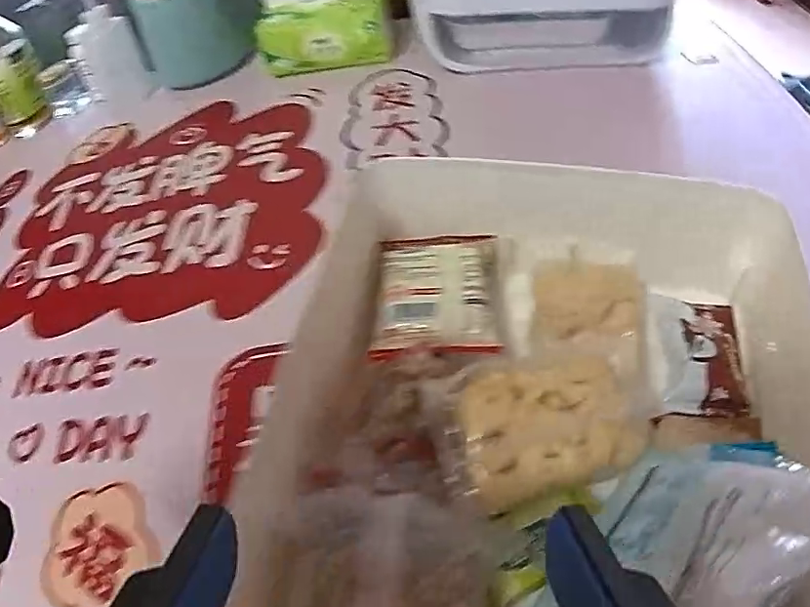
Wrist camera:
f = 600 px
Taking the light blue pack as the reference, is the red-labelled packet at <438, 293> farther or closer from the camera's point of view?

farther

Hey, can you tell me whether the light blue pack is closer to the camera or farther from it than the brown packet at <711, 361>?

closer

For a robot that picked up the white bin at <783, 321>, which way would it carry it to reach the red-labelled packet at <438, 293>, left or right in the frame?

left

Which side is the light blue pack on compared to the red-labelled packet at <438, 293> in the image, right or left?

right

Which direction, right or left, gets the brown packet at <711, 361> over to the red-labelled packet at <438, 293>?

left

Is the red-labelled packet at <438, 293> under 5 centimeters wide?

no

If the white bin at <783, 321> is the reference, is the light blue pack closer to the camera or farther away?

closer

